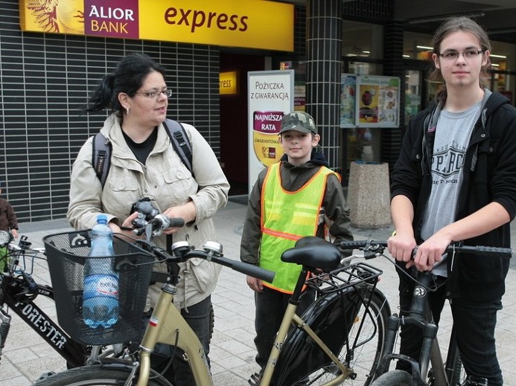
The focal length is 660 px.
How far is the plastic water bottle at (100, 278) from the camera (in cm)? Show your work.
Edges: (100, 214), (100, 329)
True size ≈ 37.7 cm
Size in the image = 329 - 214 = 115 px
Distance from the camera = focal length · true size / size in the image = 660 · 37.7 / 115 = 216.4 cm
